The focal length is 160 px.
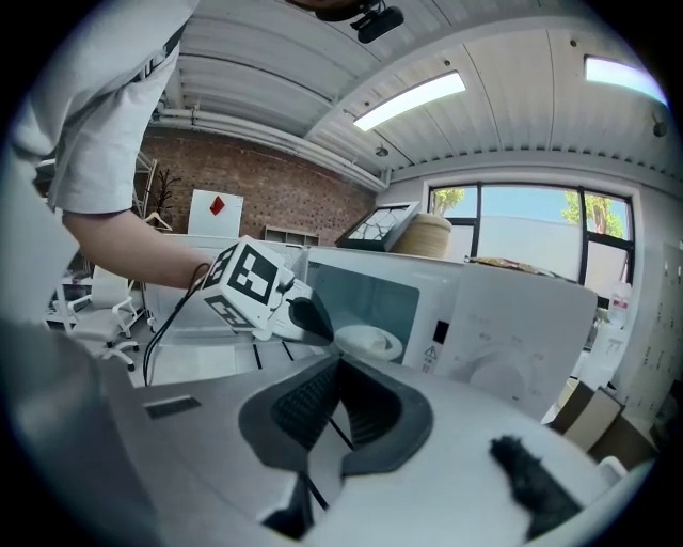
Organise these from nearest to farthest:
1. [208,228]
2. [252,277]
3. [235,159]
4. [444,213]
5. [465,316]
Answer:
[465,316]
[252,277]
[208,228]
[235,159]
[444,213]

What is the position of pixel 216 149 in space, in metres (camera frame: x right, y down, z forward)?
(-1.709, -1.706, 1.505)

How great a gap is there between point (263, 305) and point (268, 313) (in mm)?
11

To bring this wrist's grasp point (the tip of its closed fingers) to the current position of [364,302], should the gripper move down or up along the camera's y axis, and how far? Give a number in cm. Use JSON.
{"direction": "down", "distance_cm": 4.1}

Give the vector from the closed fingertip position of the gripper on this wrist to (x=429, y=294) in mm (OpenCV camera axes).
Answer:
(94, -34, 43)

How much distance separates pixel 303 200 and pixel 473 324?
2.760 meters

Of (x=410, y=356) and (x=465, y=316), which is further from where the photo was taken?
(x=410, y=356)

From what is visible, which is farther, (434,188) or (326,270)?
(434,188)

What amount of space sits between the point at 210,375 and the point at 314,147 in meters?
2.663

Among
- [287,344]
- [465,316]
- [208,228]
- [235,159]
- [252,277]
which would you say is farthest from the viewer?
[235,159]

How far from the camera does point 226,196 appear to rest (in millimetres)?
1329

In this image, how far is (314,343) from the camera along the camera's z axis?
0.227 meters

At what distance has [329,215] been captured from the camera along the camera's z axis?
276.3cm

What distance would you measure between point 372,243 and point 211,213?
1.791 meters

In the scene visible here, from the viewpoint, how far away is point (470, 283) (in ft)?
0.317

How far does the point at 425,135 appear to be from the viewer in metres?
1.679

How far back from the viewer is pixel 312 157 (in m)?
2.176

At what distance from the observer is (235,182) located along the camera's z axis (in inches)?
70.62

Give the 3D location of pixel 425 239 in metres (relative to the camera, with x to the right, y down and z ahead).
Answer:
(0.161, -0.069, 0.291)

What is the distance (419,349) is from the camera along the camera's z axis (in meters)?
0.155

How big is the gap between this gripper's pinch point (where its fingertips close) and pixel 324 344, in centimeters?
14.5

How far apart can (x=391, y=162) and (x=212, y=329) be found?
3366 millimetres

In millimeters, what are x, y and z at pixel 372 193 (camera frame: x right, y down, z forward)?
(646, -1737, 3201)

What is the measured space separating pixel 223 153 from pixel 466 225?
12.416ft

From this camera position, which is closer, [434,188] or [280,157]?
[280,157]

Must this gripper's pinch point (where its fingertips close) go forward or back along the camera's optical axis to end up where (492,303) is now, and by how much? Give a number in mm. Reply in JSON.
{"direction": "back", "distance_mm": 23}

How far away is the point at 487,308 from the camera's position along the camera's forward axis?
3.38 inches
